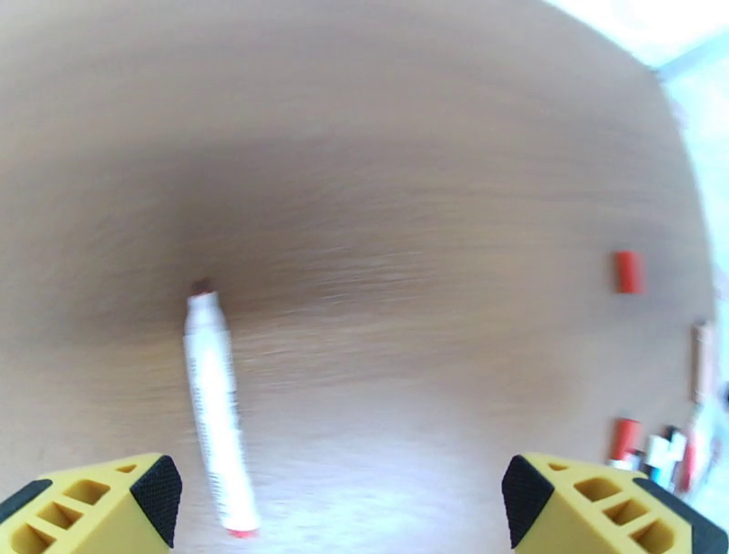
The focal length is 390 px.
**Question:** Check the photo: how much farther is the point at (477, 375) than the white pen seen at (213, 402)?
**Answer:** approx. 5.4 centimetres

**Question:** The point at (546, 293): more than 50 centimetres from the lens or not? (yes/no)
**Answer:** no

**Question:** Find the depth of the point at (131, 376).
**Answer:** approx. 16.4 centimetres

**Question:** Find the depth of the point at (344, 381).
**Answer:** approx. 19.4 centimetres

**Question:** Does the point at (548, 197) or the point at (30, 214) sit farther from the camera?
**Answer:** the point at (548, 197)

